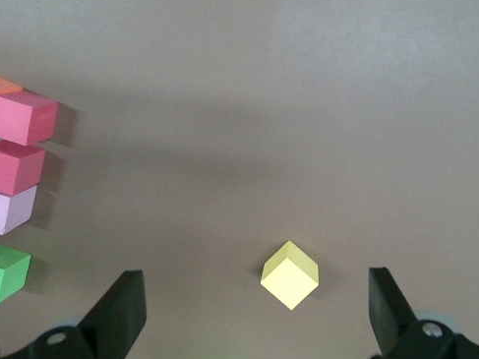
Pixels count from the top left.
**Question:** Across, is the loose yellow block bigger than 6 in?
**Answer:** No

